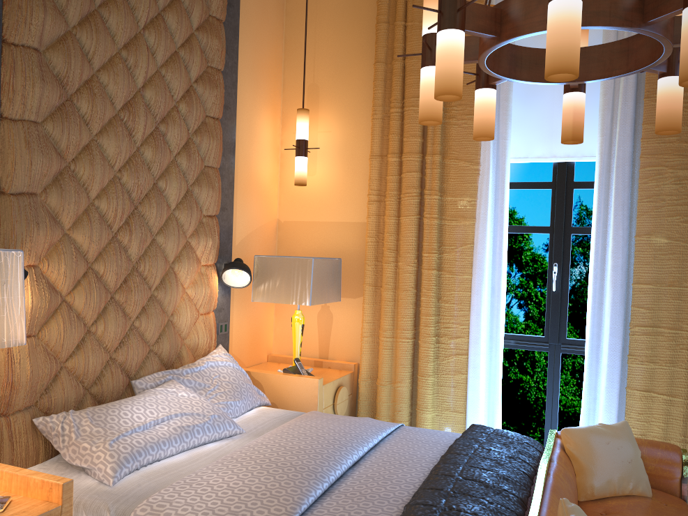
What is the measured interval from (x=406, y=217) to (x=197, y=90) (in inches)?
59.4

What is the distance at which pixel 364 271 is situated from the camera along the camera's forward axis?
419cm

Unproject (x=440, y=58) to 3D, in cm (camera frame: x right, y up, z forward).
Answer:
(30, 61, 190)

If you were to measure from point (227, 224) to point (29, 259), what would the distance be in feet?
5.02

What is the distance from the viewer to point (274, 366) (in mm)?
4401

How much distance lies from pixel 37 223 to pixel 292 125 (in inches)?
95.7

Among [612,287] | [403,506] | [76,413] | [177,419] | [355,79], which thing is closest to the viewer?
[403,506]

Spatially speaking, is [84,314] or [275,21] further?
[275,21]

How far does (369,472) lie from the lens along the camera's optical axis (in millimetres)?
2538

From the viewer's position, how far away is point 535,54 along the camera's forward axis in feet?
7.87

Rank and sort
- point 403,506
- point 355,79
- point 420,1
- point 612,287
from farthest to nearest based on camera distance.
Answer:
point 355,79 → point 420,1 → point 612,287 → point 403,506

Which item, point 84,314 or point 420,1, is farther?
point 420,1

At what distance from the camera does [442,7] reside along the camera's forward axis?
1.90 m

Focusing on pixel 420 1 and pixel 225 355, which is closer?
pixel 225 355

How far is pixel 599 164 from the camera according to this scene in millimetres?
3751

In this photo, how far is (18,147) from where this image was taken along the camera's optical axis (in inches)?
96.3

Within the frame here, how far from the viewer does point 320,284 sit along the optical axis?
391cm

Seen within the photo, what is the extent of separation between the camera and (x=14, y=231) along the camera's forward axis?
2.44m

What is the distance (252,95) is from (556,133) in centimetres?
206

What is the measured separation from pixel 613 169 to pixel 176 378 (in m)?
2.80

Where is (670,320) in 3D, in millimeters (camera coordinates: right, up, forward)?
(1881, -359, 3551)

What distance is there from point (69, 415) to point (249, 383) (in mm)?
1148

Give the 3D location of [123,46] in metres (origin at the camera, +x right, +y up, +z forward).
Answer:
(-1.07, 1.02, 3.01)
